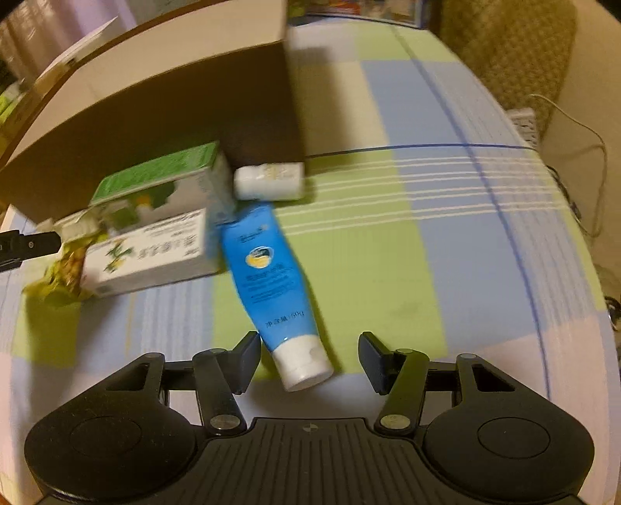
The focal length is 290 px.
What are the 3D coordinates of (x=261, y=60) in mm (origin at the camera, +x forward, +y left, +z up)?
(126, 27, 113)

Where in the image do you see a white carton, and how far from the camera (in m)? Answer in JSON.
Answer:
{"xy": [151, 253], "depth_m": 0.183}

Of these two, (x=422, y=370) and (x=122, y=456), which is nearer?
(x=122, y=456)

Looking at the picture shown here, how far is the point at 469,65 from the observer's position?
443mm

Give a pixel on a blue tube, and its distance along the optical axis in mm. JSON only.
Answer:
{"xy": [271, 272], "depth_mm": 180}

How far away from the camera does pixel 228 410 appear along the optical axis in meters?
0.06

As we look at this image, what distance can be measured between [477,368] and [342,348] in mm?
105

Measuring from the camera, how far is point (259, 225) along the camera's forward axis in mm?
204

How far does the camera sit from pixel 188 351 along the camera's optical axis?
185 millimetres

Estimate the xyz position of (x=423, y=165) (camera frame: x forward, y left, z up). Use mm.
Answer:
(225, -98, 90)

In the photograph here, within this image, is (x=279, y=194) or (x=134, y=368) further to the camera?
(x=279, y=194)

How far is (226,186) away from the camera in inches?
7.65

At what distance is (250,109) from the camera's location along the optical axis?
0.518 ft

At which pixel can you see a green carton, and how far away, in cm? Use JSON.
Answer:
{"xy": [163, 182], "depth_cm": 17.1}

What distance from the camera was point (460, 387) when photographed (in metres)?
0.07

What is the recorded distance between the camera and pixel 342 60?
30.5cm

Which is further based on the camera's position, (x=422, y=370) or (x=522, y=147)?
(x=522, y=147)

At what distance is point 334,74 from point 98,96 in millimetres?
373

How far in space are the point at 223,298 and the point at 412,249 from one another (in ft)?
0.46

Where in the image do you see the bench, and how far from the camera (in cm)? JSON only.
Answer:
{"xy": [388, 241], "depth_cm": 20.2}

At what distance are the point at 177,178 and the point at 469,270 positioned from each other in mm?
211

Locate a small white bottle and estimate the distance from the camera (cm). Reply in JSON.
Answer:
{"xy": [269, 180], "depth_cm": 20.3}
